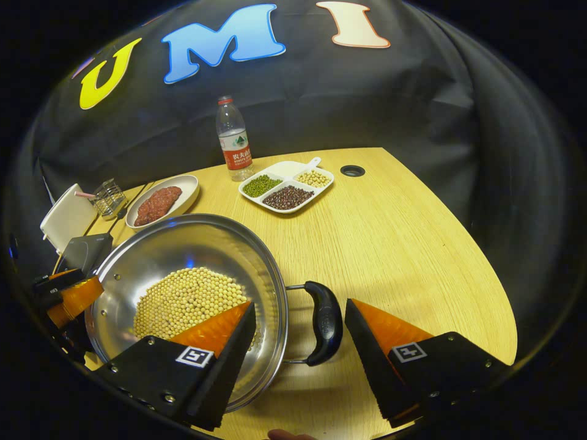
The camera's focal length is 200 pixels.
Straight-line distance, pixel (272, 176) to the pot seen at (190, 256): 0.253 m.
Between the pot seen at (190, 256) and pixel (390, 335), the one that comes first in depth is pixel (390, 335).
Seen from the camera, of pixel (364, 134) and pixel (272, 176) the further one is pixel (364, 134).
Pixel (328, 124) sits 0.467 m from the camera.
